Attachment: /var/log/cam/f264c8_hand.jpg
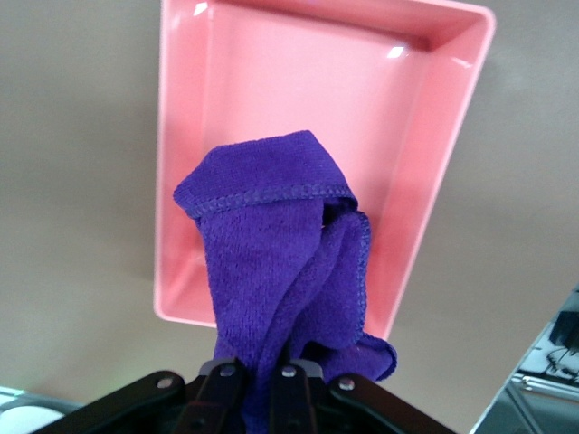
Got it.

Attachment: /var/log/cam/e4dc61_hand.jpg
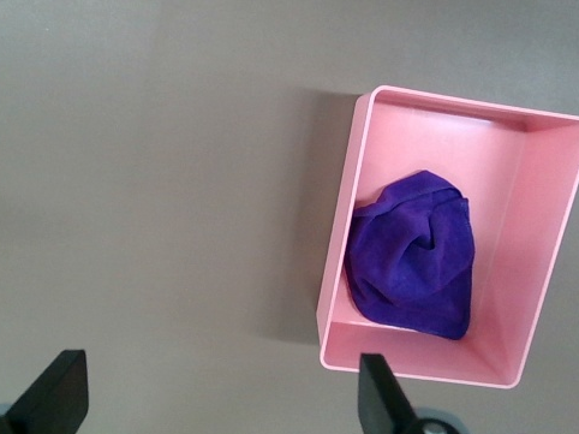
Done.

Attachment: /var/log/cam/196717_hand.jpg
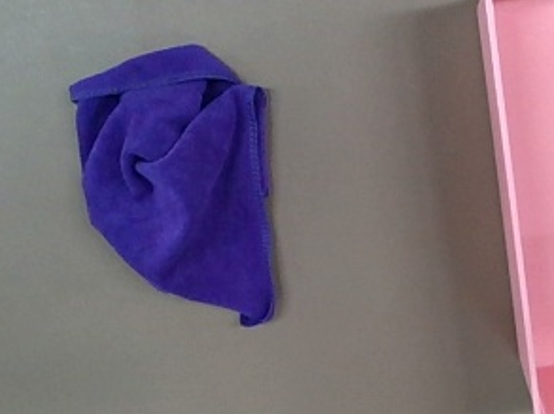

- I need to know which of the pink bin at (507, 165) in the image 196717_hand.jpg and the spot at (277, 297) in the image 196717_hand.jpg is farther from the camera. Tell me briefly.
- The spot at (277, 297) in the image 196717_hand.jpg sits farther back.
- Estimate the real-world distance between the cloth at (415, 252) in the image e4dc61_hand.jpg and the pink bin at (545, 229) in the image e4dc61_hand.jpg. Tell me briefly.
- roughly 14.8 cm
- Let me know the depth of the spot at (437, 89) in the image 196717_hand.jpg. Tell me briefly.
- Close to 55.1 cm.
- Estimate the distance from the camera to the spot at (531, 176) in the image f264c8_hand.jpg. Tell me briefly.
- Approximately 39.6 cm.
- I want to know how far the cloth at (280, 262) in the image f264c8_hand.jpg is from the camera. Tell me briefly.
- 15.0 cm from the camera.
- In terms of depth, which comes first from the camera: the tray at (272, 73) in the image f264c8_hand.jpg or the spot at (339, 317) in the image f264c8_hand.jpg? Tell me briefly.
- I'd say the spot at (339, 317) in the image f264c8_hand.jpg.
